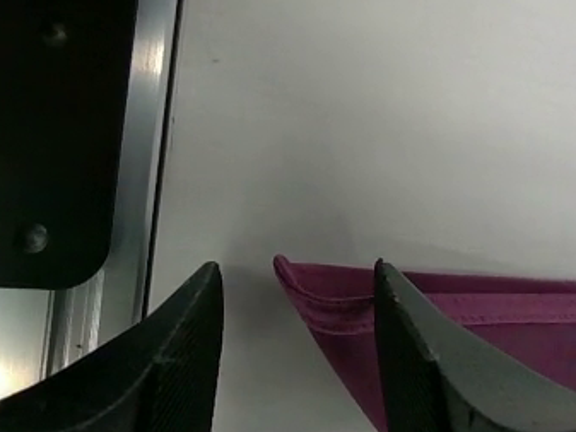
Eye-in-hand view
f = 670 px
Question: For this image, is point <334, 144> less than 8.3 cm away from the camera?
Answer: No

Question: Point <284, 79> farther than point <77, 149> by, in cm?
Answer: Approx. 2.7 cm

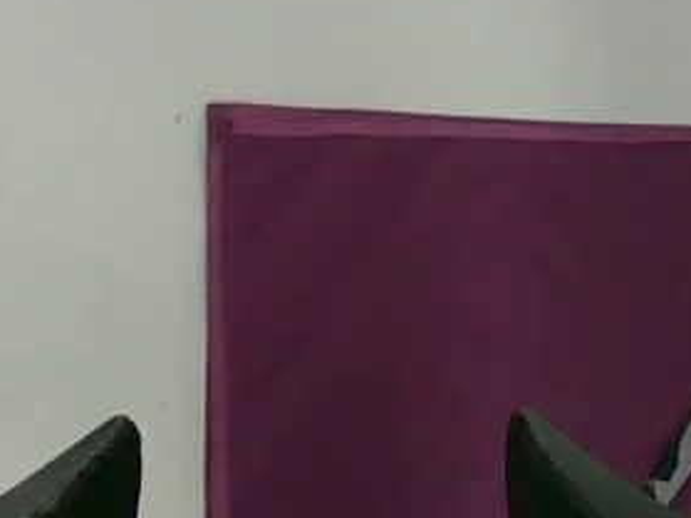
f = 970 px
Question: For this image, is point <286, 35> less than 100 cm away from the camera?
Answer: Yes

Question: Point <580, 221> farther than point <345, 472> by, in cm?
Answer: Approx. 7.5 cm

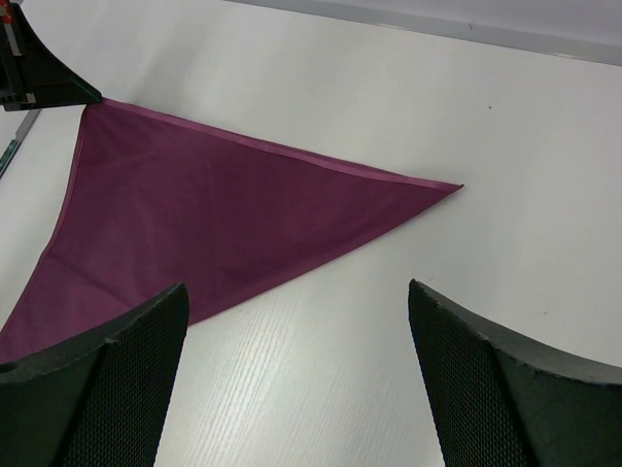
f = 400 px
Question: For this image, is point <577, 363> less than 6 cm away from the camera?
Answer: No

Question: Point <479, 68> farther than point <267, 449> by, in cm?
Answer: Approx. 6.0 cm

